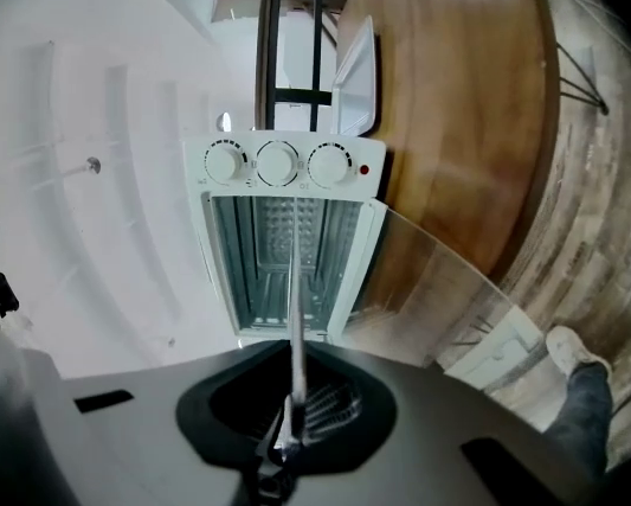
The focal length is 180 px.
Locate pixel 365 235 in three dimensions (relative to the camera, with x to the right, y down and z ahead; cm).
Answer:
(6.9, -2.4, 24.4)

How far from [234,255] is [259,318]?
18.6cm

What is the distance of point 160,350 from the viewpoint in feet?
8.454

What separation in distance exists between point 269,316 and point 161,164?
13.187ft

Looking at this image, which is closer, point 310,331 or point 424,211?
point 424,211

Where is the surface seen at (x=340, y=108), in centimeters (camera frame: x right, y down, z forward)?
(7.8, -39.2, 40.9)

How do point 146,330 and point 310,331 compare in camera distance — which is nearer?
point 310,331

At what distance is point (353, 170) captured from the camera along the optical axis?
20.2cm

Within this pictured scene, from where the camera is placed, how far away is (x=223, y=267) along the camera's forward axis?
0.867ft

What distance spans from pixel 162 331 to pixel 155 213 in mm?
2445

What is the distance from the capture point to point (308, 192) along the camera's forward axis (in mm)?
211

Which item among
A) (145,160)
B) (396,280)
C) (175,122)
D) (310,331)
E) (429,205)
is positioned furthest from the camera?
(175,122)

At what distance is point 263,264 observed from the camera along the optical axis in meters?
0.551

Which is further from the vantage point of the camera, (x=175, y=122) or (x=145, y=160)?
(x=175, y=122)

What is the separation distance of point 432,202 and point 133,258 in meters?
3.752

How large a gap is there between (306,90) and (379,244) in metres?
0.695

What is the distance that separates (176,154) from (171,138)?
1.269 ft

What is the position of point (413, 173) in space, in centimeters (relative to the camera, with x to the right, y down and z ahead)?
(11.2, -8.8, 18.1)

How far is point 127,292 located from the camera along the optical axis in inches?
77.04

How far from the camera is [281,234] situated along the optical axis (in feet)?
1.664

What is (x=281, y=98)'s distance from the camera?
558 millimetres

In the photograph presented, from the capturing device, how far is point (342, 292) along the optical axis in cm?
31.0

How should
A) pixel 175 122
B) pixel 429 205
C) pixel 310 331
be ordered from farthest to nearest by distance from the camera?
1. pixel 175 122
2. pixel 310 331
3. pixel 429 205
